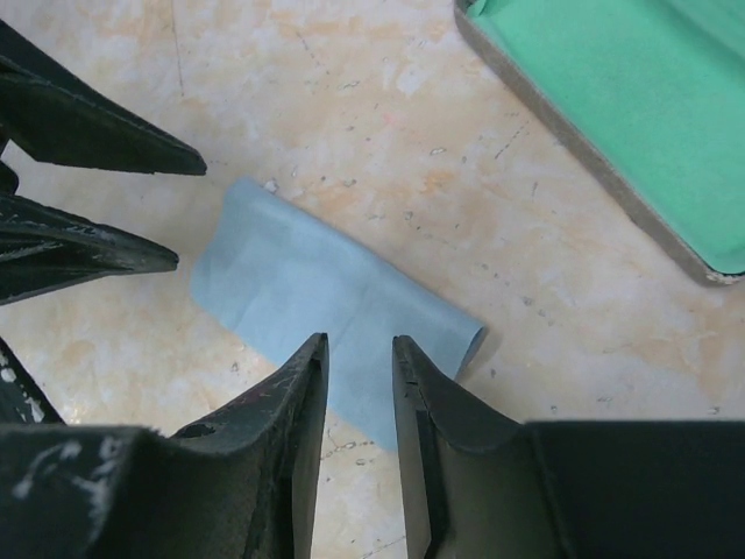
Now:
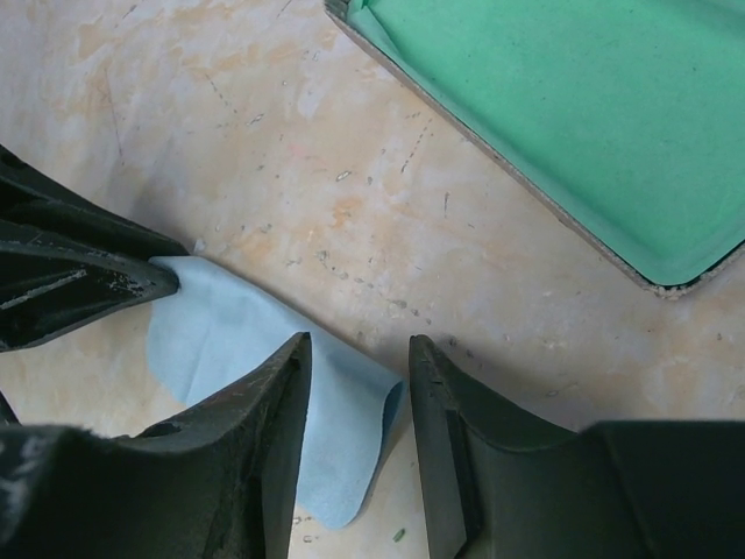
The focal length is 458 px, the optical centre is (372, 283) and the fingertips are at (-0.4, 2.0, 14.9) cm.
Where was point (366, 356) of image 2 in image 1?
[448, 304]
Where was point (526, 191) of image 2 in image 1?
[607, 193]
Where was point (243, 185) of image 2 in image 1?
[329, 141]
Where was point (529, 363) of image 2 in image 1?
[591, 326]
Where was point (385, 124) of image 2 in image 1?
[485, 116]
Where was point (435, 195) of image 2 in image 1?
[525, 182]
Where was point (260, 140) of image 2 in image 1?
[352, 104]
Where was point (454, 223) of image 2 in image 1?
[540, 207]
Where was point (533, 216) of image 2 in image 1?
[609, 212]
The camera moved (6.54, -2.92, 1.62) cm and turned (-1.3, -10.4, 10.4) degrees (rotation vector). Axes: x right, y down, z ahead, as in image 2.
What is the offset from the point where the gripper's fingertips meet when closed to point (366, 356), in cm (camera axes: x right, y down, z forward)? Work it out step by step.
Same point in image 1: (448, 304)
Lens distortion: small
Corrected for the turn = (448, 304) rotated by (1.3, 10.4, -10.4) degrees = (538, 272)
Disparity in x = 538 - 366 = 172 px
Pixels from centre = 538 - 372 = 166 px
Depth = (focal length * move right - pixels from centre * move ahead) / disparity = (458 * 6.54 - 166 * 1.62) / 172 = (2995.32 - 268.92) / 172 = 2726.4 / 172 = 15.9 cm
Right of the camera = (x - centre x) * depth / focal length = (366 - 372) * 15.9 / 458 = -0.2 cm
Down from the camera = (y - centre y) * depth / focal length = (356 - 283) * 15.9 / 458 = 2.5 cm
Offset = (right, down, depth) - fingertips = (-0.2, 2.5, 15.9) - (-0.4, 2.0, 14.9) = (0.2, 0.5, 1.0) cm
If I closed now, would that point be between the fingertips? maybe
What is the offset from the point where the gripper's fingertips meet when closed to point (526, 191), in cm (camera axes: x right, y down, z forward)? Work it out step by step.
Same point in image 1: (607, 193)
Lens distortion: small
Corrected for the turn = (607, 193) rotated by (1.3, 10.4, -10.4) degrees = (701, 117)
Disparity in x = 701 - 526 = 175 px
Pixels from centre = 701 - 372 = 329 px
Depth = (focal length * move right - pixels from centre * move ahead) / disparity = (458 * 6.54 - 329 * 1.62) / 175 = (2995.32 - 532.98) / 175 = 2462.34 / 175 = 14.1 cm
Right of the camera = (x - centre x) * depth / focal length = (526 - 372) * 14.1 / 458 = 4.7 cm
Down from the camera = (y - centre y) * depth / focal length = (191 - 283) * 14.1 / 458 = -2.8 cm
Offset = (right, down, depth) - fingertips = (4.7, -2.8, 14.1) - (-0.4, 2.0, 14.9) = (5.1, -4.8, -0.8) cm
If I closed now, would that point be between the fingertips? no
